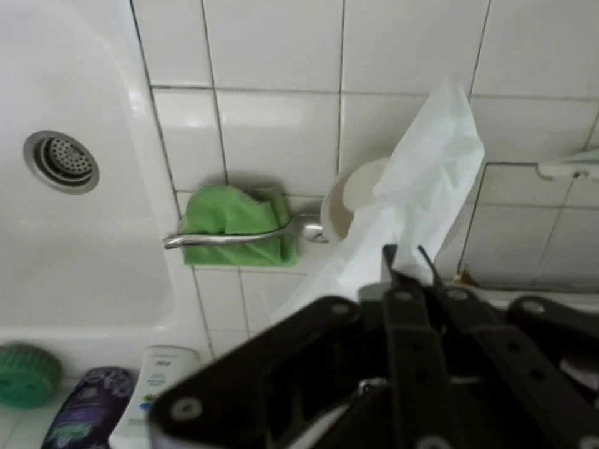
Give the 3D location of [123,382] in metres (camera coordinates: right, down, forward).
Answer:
(-0.262, 0.236, 0.695)

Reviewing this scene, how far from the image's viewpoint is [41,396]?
707mm

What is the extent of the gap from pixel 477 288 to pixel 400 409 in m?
0.450

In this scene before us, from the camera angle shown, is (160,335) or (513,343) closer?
(513,343)

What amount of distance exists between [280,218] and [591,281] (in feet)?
1.175

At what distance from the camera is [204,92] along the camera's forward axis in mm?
415

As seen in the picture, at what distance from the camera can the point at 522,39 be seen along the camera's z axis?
0.356 m

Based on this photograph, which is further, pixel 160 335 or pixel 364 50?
pixel 160 335

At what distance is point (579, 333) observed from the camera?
0.106 metres

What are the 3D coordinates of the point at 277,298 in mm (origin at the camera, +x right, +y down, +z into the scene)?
(-27, 92, 573)

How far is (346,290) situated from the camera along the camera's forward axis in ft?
0.567

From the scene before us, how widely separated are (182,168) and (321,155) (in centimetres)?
14.1

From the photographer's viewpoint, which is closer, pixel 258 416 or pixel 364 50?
pixel 258 416

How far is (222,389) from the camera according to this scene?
92 mm

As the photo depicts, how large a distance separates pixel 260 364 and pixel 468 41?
0.349m

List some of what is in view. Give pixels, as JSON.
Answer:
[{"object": "towel", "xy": [428, 169]}]

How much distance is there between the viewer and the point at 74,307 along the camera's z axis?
2.337 feet

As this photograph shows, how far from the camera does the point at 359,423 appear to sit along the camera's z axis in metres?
0.085
